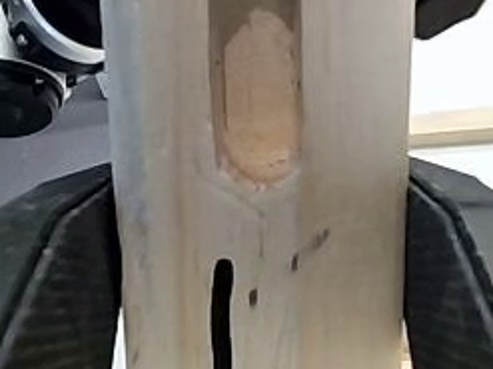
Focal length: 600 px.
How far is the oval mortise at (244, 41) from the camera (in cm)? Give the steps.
Real span ≈ 1.1 cm
Edge pixels: (209, 42), (299, 41)
Apparent span = √((299 − 209)² + (42 − 41)²) = 90 px
Depth = focal length × real span ÷ apparent span = 600 × 1.1 ÷ 90 = 7.3 cm
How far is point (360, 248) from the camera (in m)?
0.079
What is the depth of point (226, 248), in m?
0.079
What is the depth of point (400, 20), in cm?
7.6
